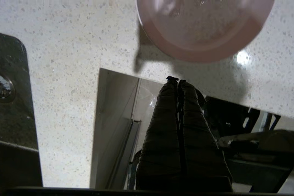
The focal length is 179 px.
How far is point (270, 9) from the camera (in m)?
0.15
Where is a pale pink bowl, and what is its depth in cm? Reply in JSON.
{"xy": [202, 27], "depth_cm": 20.3}
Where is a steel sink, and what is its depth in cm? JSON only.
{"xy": [0, 86], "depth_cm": 52.0}
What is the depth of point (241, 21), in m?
0.19
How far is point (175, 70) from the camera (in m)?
0.23
